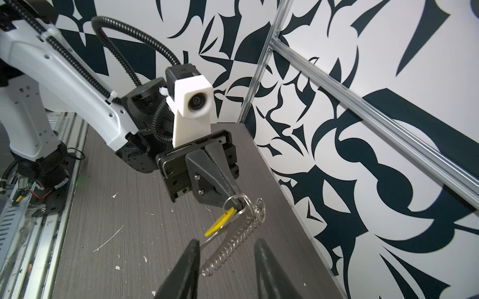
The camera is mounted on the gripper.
the yellow key tag @ 222,220 depth value: 0.156 m
the yellow key tag @ 222,220 lateral offset from jaws: 0.005 m left
